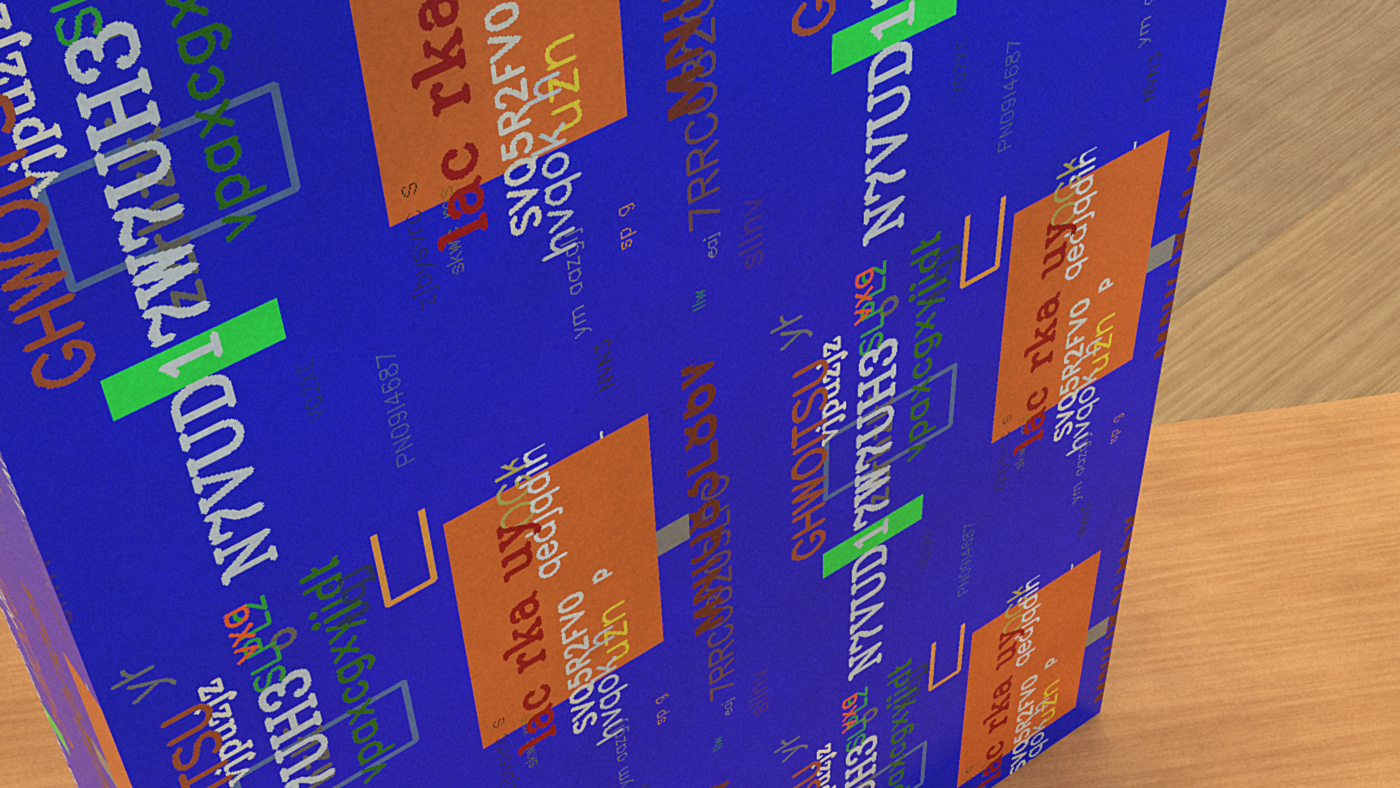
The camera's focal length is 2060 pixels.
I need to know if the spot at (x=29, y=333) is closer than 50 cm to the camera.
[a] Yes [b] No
[a]
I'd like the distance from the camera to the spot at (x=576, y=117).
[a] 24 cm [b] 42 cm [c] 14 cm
[a]
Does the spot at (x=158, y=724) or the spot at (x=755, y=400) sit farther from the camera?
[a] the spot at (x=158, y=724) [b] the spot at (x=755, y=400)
[b]
